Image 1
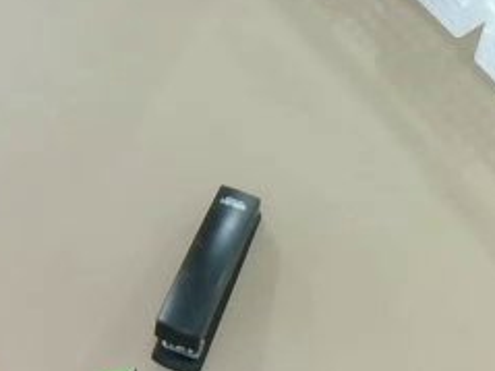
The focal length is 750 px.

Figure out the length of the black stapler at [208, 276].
122 mm

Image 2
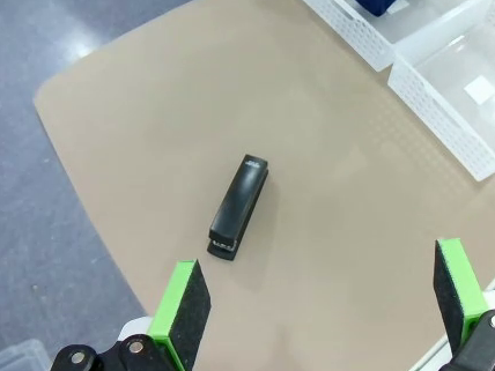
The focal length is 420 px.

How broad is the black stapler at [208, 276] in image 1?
35 mm

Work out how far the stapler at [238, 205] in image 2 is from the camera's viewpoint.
445 mm

